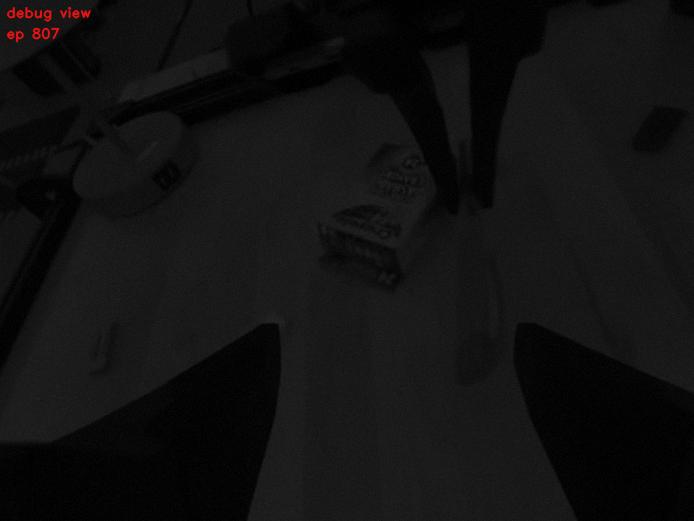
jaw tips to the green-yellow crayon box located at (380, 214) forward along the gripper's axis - 24.2 cm.
